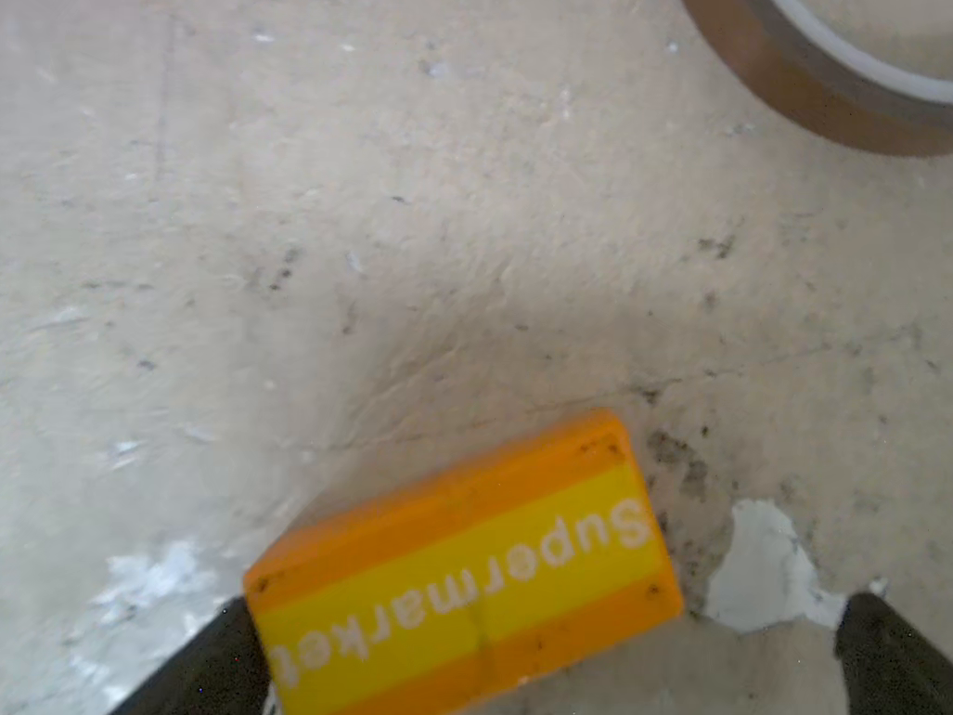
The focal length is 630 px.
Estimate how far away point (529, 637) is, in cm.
8.6
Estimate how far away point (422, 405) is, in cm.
10.5
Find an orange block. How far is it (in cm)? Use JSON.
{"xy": [440, 595], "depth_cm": 8.5}
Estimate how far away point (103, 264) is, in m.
0.102
